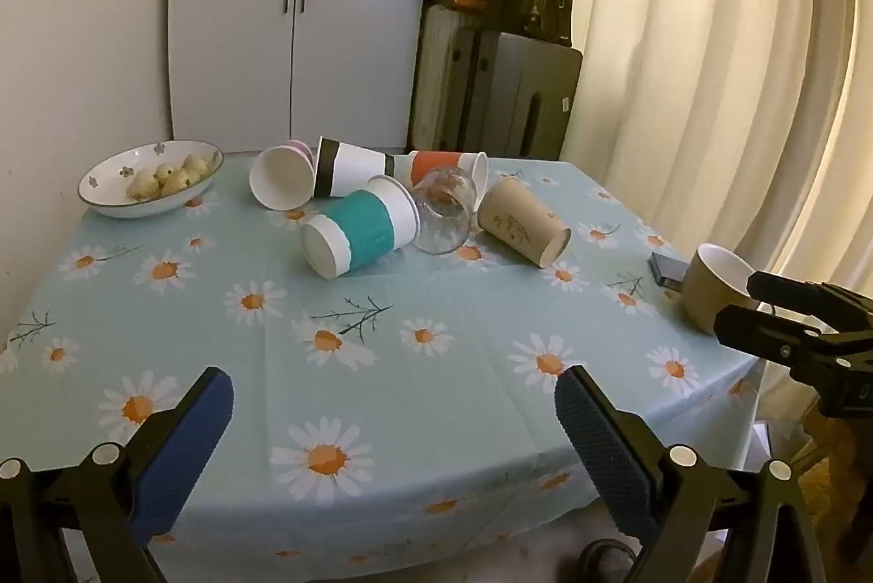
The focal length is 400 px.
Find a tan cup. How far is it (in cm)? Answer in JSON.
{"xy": [511, 213], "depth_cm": 39.8}
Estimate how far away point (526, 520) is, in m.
0.34
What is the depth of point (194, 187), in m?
0.41
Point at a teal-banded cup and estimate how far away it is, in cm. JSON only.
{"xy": [374, 221], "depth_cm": 34.4}
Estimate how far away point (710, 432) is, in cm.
36.6
